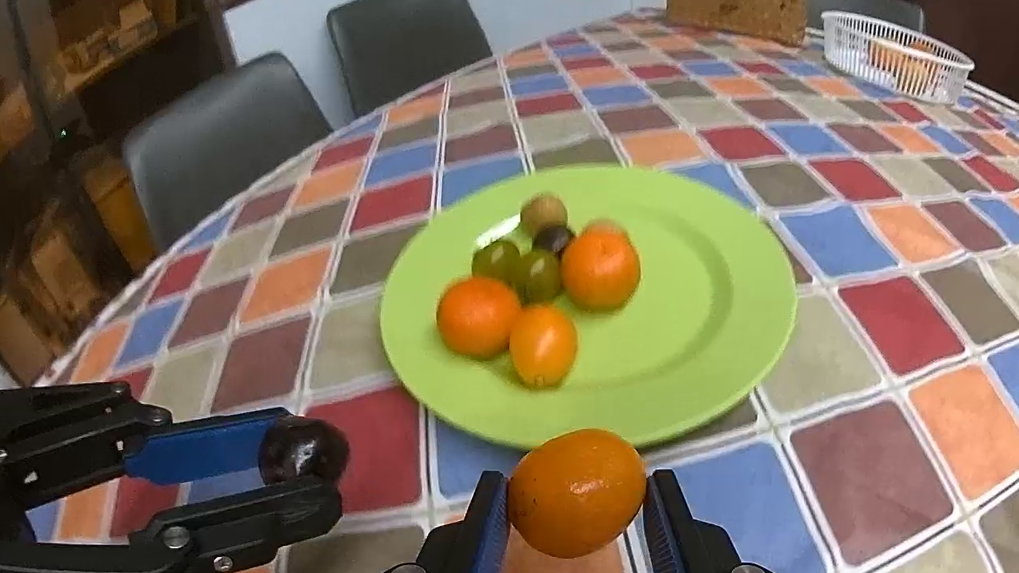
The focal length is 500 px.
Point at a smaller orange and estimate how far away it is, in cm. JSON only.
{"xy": [545, 339], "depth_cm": 20.9}
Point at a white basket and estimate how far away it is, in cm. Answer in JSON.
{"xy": [896, 57], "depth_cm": 49.5}
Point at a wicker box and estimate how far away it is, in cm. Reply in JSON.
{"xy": [762, 11], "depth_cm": 65.5}
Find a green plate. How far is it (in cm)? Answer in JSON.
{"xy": [705, 324], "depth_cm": 24.1}
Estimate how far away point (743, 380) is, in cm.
19.9
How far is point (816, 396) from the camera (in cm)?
21.4
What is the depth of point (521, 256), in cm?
26.4
